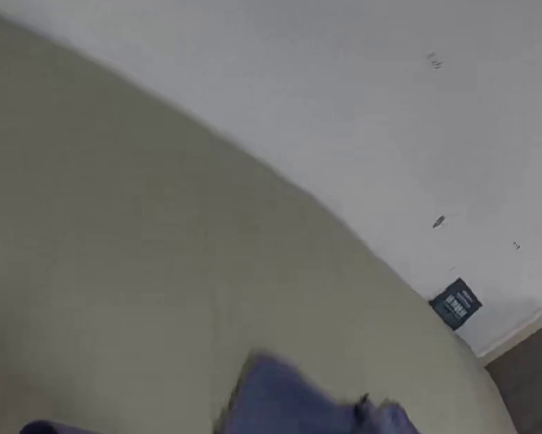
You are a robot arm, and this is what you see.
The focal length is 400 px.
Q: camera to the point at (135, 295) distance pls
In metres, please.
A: Roughly 0.332 meters.
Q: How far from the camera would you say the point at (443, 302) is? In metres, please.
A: Roughly 1.251 meters.
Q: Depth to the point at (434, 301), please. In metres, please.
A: Roughly 1.247 meters.
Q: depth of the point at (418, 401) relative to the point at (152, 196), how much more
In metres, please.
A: Roughly 0.154 meters.
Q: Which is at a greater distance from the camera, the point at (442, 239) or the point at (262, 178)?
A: The point at (442, 239).
